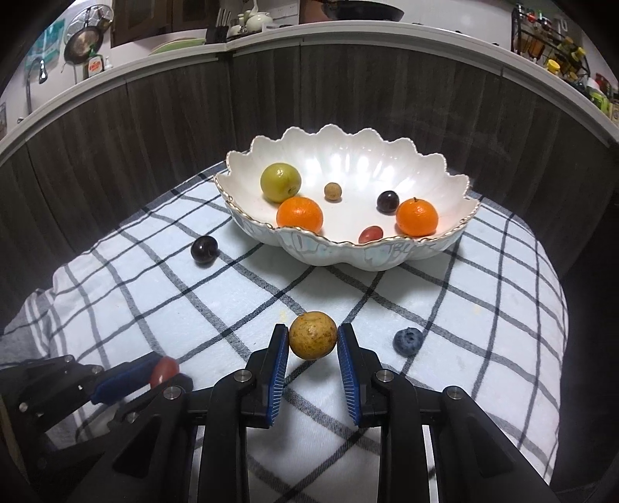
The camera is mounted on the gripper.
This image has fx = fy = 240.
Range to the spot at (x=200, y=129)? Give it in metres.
It's roughly 0.768 m from the lens.

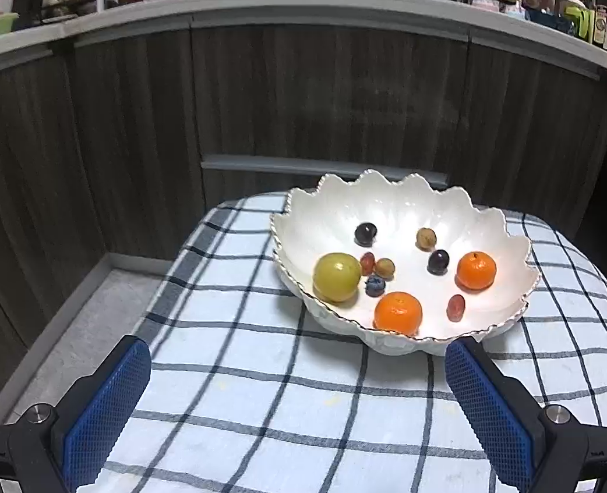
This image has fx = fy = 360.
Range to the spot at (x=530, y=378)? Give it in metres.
It's roughly 0.274 m from the lens.

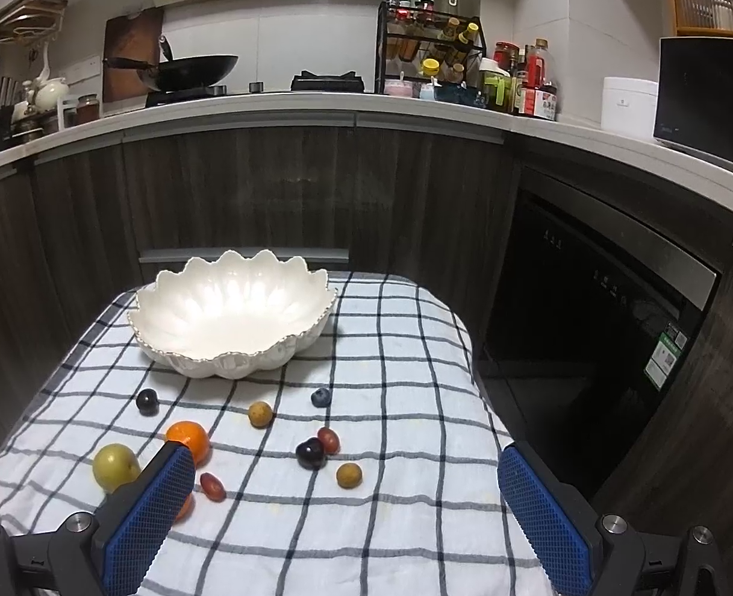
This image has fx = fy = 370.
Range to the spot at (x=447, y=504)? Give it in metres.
It's roughly 0.284 m from the lens.

